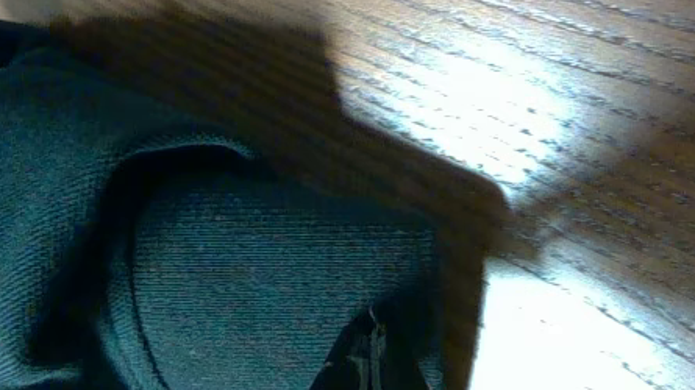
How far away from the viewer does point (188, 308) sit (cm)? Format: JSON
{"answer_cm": 10.4}
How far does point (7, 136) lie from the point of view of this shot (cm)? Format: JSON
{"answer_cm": 10.4}
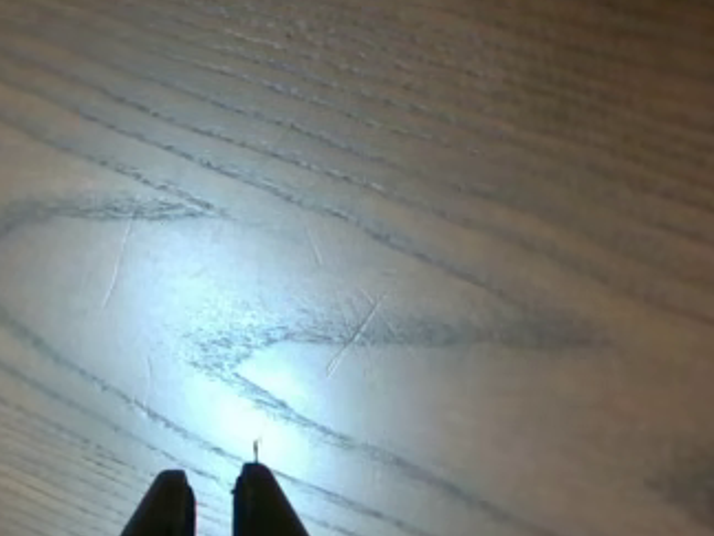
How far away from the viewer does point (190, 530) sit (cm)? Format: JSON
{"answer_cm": 8.0}
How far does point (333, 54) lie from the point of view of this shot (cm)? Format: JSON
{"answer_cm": 19.4}
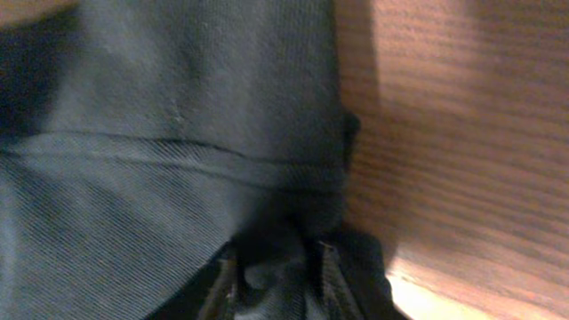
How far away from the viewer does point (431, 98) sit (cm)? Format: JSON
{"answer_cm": 9.5}
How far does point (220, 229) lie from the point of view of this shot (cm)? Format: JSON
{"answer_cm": 11.4}
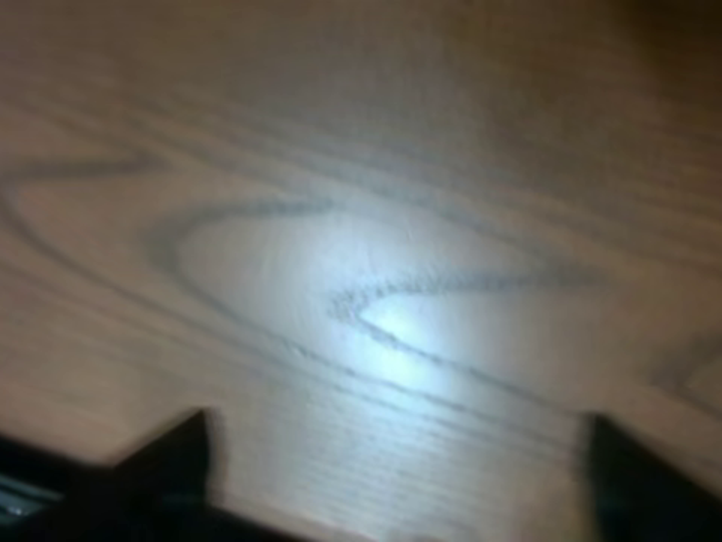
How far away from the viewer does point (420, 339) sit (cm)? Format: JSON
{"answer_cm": 22.0}
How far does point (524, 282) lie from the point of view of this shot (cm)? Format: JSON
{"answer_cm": 19.8}
